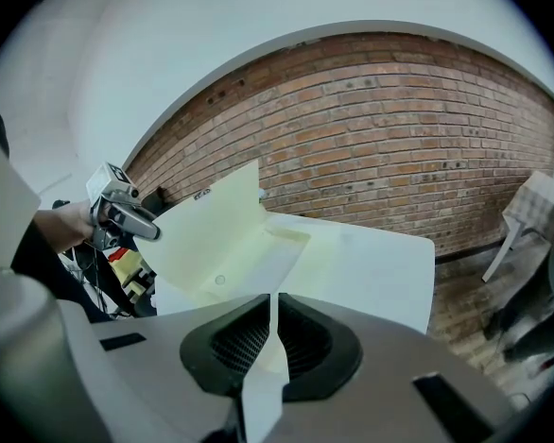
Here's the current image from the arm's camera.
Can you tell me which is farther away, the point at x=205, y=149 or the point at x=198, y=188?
The point at x=198, y=188, it's more distant.
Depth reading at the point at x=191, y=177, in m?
Roughly 0.872 m.
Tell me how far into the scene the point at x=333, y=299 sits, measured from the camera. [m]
Approximately 0.251 m.
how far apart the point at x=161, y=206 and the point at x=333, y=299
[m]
My estimate is 1.258 m.
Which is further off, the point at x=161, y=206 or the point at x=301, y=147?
It would be the point at x=161, y=206.
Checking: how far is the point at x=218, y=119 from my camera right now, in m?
0.637 m from the camera.
